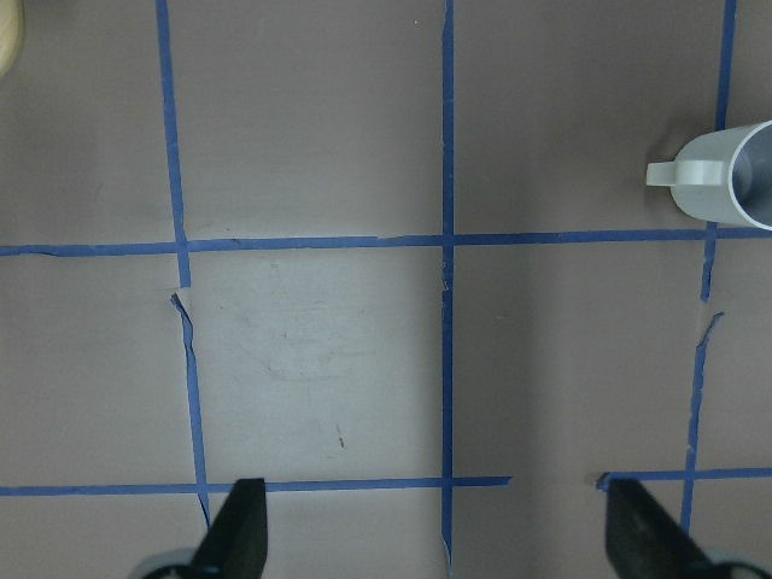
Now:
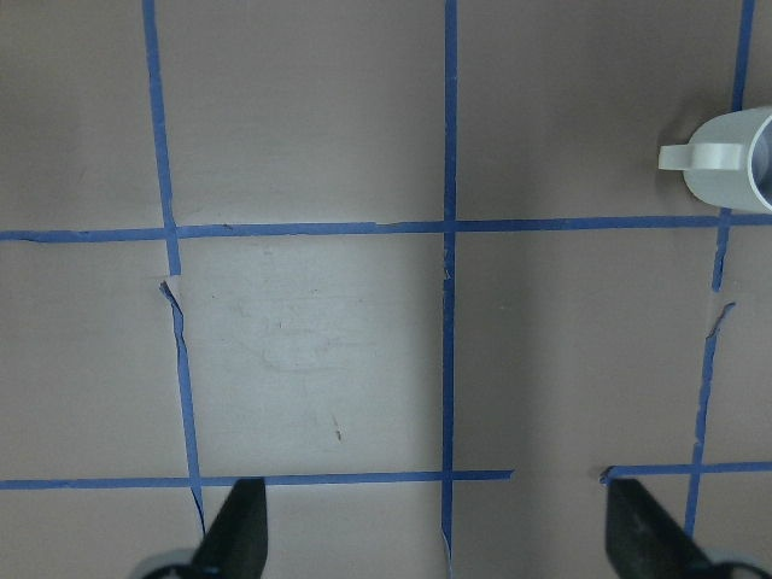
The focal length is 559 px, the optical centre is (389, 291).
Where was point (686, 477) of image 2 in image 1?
[680, 483]
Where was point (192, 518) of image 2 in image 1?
[198, 523]
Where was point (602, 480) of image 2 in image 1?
[598, 486]
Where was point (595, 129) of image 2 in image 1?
[585, 147]
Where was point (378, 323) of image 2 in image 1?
[379, 333]
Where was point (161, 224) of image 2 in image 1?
[172, 239]
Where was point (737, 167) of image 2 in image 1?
[719, 182]
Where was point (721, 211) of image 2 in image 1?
[708, 225]
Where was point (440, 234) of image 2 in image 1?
[439, 247]
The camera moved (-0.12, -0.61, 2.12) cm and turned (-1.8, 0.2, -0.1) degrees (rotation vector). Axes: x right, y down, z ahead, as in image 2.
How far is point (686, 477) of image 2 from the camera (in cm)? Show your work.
Match in image 1: (680, 483)
Lens distortion: small
With the camera's turn undone = (680, 483) rotated by (1.8, -0.2, 0.1) degrees = (674, 464)
Parallax in y = 464 - 477 = -13 px
Pixels from centre = 464 - 291 = 173 px
Depth = (focal length · move down - pixels from centre · move ahead) / parallax = (559 · (-0.61) - 173 · 2.12) / (-13) = (-340.99 - 366.76) / (-13) = -707.75 / (-13) = 54.4 cm
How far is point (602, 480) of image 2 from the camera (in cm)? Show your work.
Match in image 1: (598, 486)
Lens distortion: small
With the camera's turn undone = (598, 486) rotated by (1.8, -0.2, 0.1) degrees = (593, 467)
Parallax in y = 467 - 480 = -13 px
Pixels from centre = 467 - 291 = 176 px
Depth = (focal length · move down - pixels from centre · move ahead) / parallax = (559 · (-0.61) - 176 · 2.12) / (-13) = (-340.99 - 373.12) / (-13) = -714.11 / (-13) = 54.9 cm
